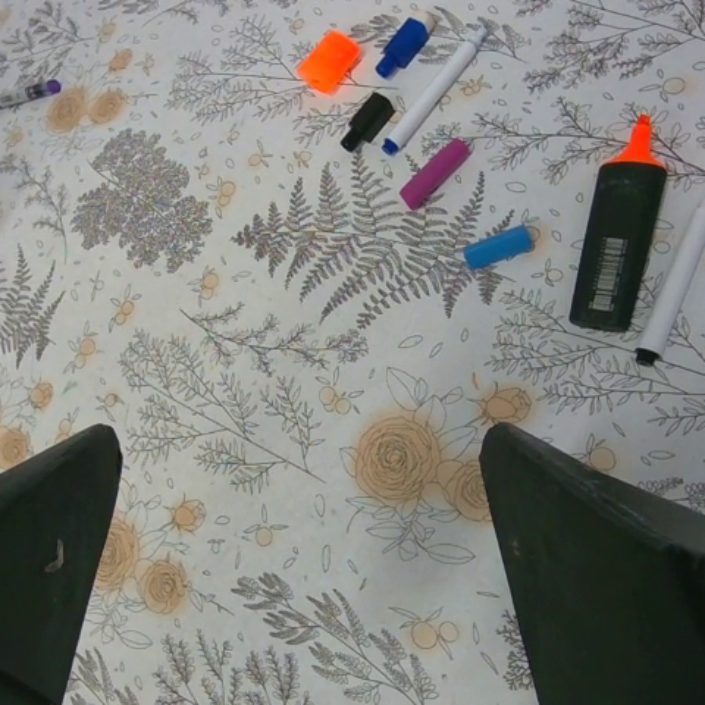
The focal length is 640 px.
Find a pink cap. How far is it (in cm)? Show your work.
Location: (450, 157)
Endpoints: (405, 202), (464, 143)
Size in pixels = sqrt((464 - 405)^2 + (202 - 143)^2) = 83 px
Physical size ≈ 4.2 cm
Distance from the camera = focal length * physical size / size in pixels = 640 * 4.2 / 83 = 32.4 cm
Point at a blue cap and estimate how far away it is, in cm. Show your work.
Location: (510, 243)
Endpoints: (466, 259), (529, 235)
Size in pixels = sqrt((529 - 466)^2 + (259 - 235)^2) = 67 px
Physical size ≈ 3.0 cm
Distance from the camera = focal length * physical size / size in pixels = 640 * 3.0 / 67 = 28.7 cm
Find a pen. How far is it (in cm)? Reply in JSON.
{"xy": [666, 309], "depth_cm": 26.1}
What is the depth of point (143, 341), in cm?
38.4
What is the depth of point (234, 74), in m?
0.413
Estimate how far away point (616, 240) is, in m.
0.271
